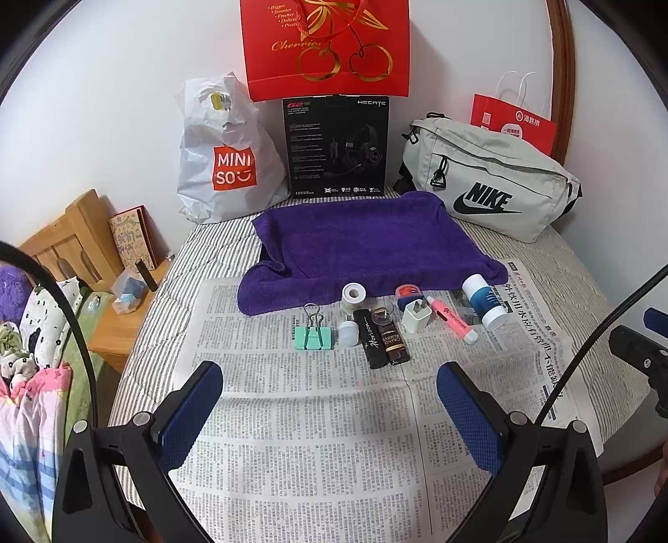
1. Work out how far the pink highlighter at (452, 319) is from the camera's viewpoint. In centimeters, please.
29.4cm
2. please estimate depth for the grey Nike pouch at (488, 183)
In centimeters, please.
39.5cm
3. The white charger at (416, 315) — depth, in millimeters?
283mm
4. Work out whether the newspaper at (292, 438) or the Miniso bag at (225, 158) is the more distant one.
the Miniso bag
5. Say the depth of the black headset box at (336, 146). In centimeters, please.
46.5cm
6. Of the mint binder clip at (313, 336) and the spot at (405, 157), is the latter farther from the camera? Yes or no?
yes
